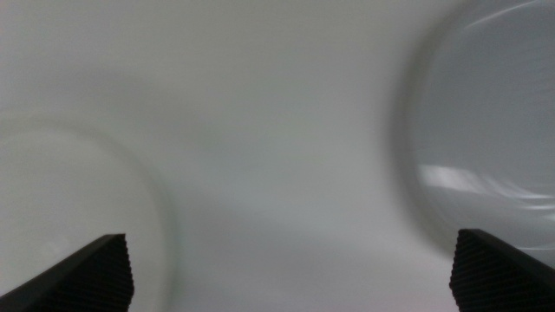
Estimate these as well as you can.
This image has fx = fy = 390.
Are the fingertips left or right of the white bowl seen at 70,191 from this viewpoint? right
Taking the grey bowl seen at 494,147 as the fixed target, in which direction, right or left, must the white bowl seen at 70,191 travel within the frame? right
